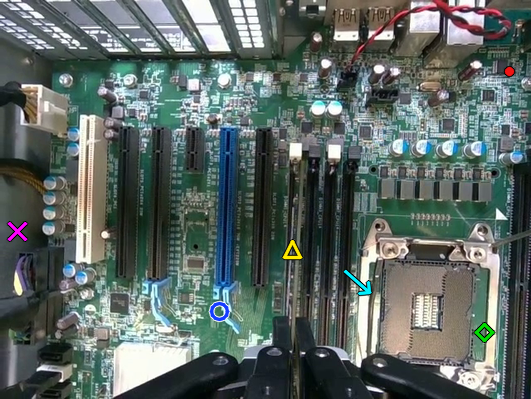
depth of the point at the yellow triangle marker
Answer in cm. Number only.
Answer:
19.2
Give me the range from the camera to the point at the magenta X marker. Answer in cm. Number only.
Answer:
19.0
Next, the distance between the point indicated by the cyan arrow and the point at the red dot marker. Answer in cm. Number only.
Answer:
14.8
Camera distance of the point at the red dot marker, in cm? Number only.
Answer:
18.2
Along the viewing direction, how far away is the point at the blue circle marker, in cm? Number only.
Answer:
19.8
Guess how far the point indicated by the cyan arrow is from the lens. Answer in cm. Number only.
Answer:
18.8
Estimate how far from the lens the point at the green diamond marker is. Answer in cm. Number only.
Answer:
18.3
